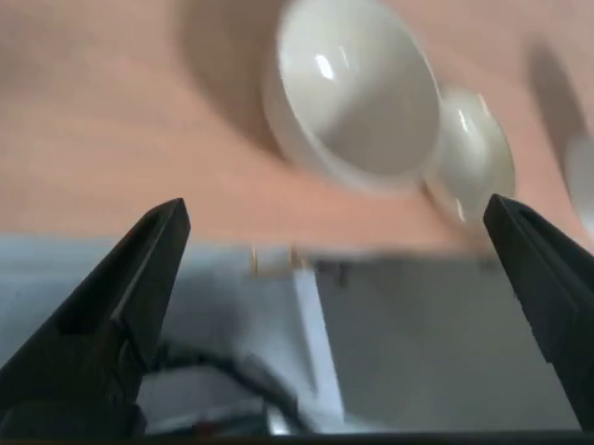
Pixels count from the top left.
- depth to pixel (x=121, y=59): 24.7 cm.
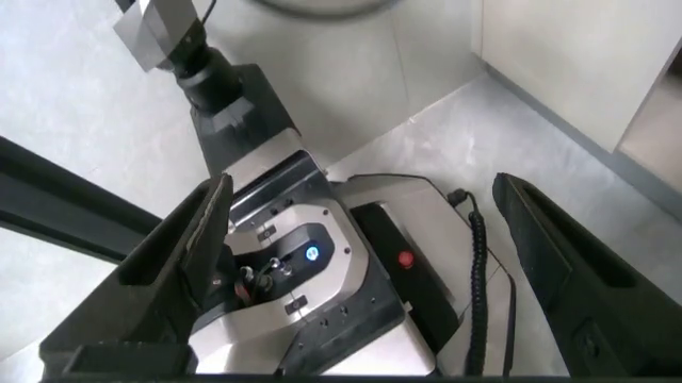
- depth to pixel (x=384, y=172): 98.8 cm.
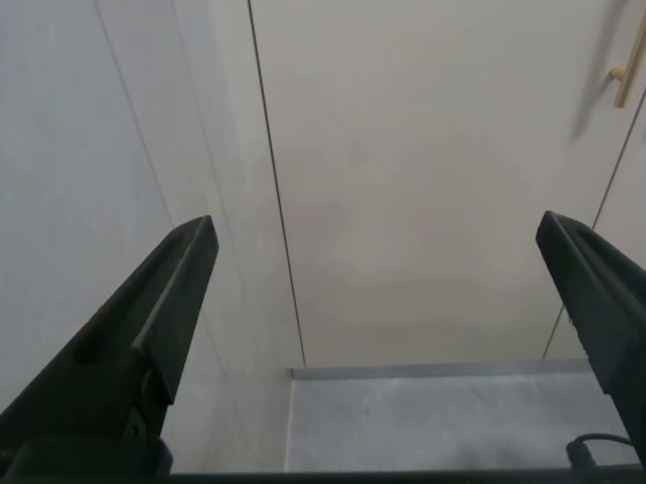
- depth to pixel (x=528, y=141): 46.8 cm.
